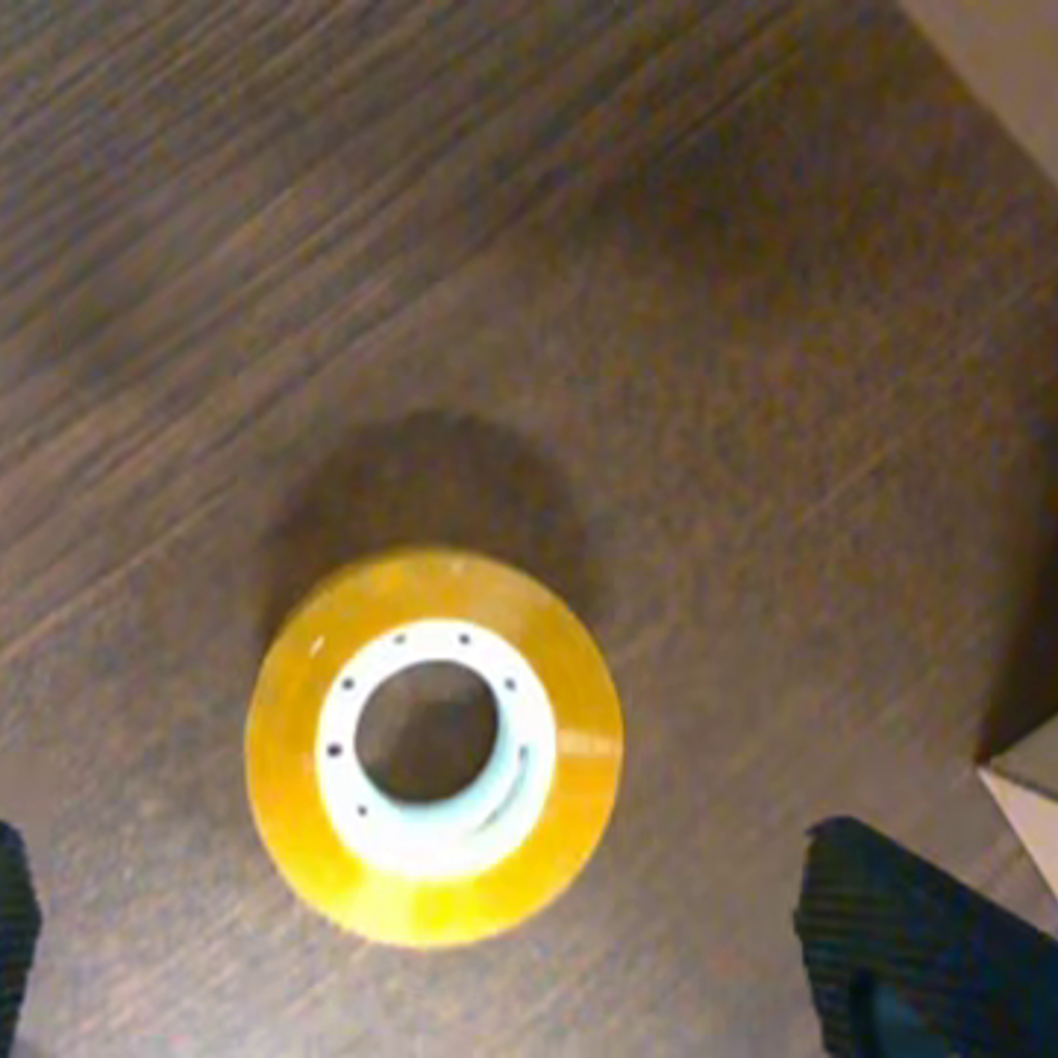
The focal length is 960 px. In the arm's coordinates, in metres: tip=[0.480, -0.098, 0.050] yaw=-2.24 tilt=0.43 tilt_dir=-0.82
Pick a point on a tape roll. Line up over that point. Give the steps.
Tape roll: at (436, 871)
Where the gripper would land: (396, 726)
Error right in the picture ≈ 0.005 m
Error up in the picture ≈ -0.018 m
Picture right, in the arm's axes = (cos(yaw), sin(yaw)) = (cos(-2.24), sin(-2.24)) = (-0.620, -0.784)
Picture up, in the arm's axes = (-sin(yaw), cos(yaw)) = (0.784, -0.620)
Move = error right × picture right + error up × picture up = 0.005 × (-0.620, -0.784) + (-0.018) × (0.784, -0.620) = (-0.017, 0.007) m
Goal = tip + move = (0.480, -0.098) + (-0.017, 0.007) = (0.463, -0.091) m
Length of the move = √((-0.017)² + 0.007²) = 0.018 m
Lined up to begin with (within 0.02 m)? 0.018 < 0.02, so yes
